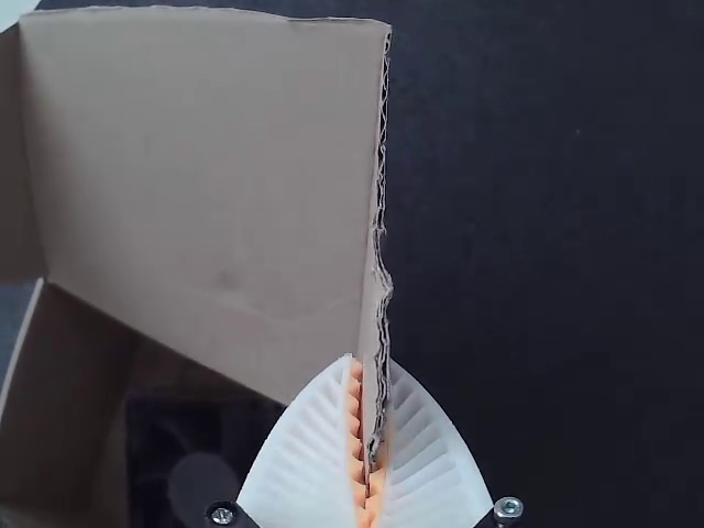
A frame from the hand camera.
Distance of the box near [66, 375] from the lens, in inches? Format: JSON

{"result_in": 11.2}

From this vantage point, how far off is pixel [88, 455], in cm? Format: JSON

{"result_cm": 30.7}

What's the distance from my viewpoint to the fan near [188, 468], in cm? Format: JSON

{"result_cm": 28.1}

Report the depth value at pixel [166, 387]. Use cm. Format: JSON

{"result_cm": 31.2}

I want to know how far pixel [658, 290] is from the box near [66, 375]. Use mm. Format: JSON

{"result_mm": 304}

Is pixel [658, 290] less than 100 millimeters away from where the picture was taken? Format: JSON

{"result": false}

